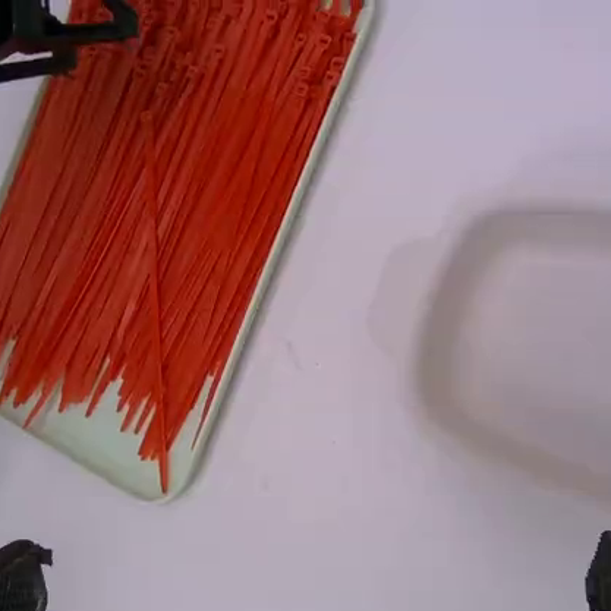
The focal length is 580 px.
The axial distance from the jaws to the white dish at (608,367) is 19.3 centimetres.
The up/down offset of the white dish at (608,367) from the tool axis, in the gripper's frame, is 5.9 centimetres down.
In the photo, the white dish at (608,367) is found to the right of the gripper.
